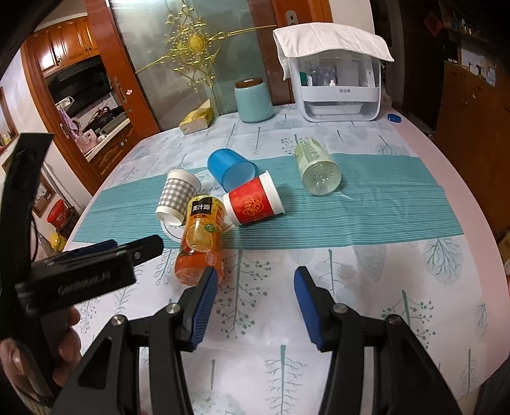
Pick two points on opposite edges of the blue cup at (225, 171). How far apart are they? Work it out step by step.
Actual size ≈ 6.3 cm
Opposite edges: (216, 180), (243, 157)
Apparent size = √((243 - 216)² + (180 - 157)²) = 35 px
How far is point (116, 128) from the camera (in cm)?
129.0
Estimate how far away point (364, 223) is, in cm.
26.3
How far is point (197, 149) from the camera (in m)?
0.524
